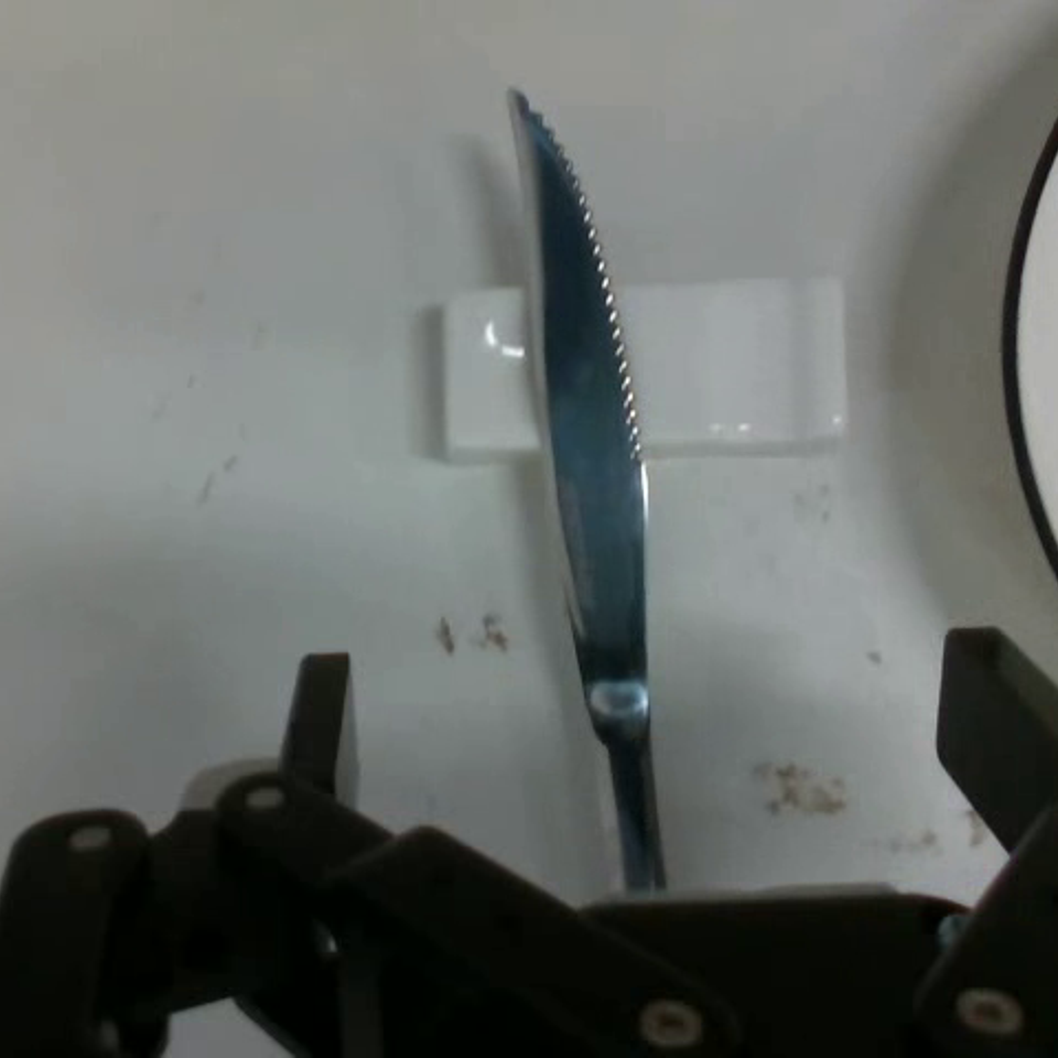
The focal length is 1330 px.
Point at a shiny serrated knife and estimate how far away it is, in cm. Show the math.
Position in the image: (574, 329)
Opposite edges: (554, 494), (644, 480)
Apparent size = √((644 - 554)² + (494 - 480)²) = 91 px
Real size ≈ 1.6 cm
Distance from the camera = focal length · real size / apparent size = 1330 · 1.6 / 91 = 23.4 cm
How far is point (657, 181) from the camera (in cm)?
26.0
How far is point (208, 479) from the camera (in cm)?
26.8
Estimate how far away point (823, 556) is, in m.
0.250
